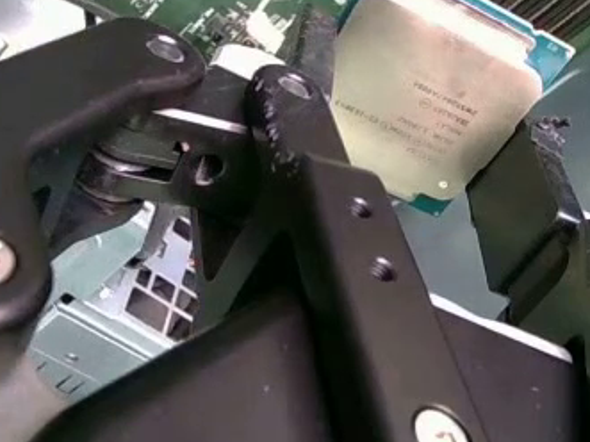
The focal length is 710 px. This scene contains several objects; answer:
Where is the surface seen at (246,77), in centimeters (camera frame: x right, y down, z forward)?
(-0.8, -2.4, 11.9)

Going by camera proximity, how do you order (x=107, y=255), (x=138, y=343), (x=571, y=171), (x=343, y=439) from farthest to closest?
(x=138, y=343)
(x=107, y=255)
(x=571, y=171)
(x=343, y=439)

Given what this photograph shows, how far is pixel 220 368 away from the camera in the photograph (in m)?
0.07

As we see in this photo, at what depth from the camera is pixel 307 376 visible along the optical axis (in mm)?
73

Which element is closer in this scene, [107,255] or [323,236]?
[323,236]

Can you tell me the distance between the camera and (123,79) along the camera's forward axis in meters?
0.10

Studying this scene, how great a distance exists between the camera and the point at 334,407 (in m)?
0.07

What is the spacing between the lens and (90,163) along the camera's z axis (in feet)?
0.34

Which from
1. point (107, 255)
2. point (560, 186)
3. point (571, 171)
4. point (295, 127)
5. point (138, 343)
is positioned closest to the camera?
point (295, 127)

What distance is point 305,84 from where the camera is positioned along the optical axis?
0.373 feet

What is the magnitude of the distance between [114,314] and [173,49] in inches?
8.60

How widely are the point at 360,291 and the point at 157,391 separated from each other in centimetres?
2.2

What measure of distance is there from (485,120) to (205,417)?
0.10 m

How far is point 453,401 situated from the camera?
0.223 feet

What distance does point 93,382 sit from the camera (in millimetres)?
334

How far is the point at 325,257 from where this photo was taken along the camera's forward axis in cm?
7.8

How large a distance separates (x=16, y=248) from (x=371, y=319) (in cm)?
3.4

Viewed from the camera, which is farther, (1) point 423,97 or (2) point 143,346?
(2) point 143,346

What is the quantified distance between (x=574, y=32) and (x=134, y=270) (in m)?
0.22

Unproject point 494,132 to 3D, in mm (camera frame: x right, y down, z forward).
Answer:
(42, -19, 146)

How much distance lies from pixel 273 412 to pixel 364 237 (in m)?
0.02

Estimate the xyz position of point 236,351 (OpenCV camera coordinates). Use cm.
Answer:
(-0.6, 1.3, 7.2)
